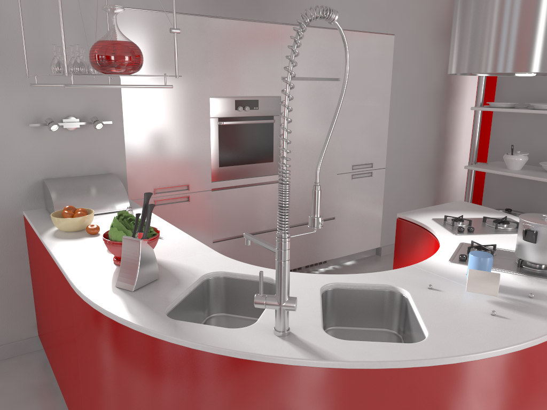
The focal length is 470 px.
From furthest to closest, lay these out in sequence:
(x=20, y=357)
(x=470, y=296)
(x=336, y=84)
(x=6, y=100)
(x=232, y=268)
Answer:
(x=336, y=84) > (x=20, y=357) > (x=6, y=100) > (x=232, y=268) > (x=470, y=296)

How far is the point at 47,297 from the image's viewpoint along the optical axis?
2.33 meters

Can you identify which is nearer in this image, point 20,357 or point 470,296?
point 470,296

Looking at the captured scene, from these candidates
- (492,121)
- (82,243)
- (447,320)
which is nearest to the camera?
(447,320)

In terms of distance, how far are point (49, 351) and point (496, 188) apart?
4035mm

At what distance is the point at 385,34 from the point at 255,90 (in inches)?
54.7

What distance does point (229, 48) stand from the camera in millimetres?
3243

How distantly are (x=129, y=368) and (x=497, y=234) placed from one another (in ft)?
6.02

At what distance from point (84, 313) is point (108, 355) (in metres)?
0.19

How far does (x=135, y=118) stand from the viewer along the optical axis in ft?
9.77

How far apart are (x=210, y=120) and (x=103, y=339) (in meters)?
1.99

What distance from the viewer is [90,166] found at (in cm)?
288

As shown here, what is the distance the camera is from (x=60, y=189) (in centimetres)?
262

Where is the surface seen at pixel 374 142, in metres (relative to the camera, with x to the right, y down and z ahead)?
(0.91, -0.56, 4.24)

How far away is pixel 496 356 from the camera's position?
1.33 meters

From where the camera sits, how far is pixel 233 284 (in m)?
1.86

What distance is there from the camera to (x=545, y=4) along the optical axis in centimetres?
172

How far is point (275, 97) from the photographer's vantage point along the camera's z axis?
11.6 feet

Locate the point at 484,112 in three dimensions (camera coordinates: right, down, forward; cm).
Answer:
(218, -95, 489)

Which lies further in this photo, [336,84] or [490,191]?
[490,191]

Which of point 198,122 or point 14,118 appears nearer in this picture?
point 14,118

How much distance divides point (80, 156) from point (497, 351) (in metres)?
2.44

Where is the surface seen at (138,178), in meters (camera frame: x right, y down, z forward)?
(-0.87, -0.17, 3.07)
